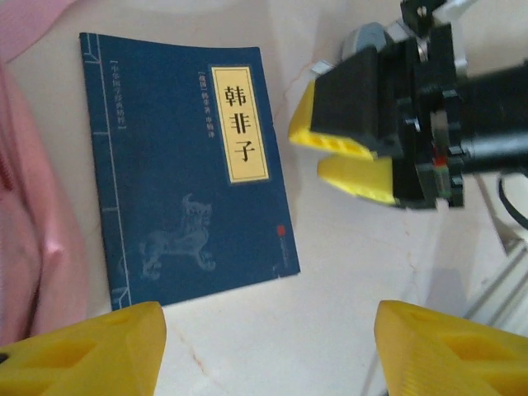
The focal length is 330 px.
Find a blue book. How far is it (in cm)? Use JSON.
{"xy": [196, 222], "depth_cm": 21.6}
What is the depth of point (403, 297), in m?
0.325
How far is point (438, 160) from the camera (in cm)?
17.0
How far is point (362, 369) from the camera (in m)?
0.281
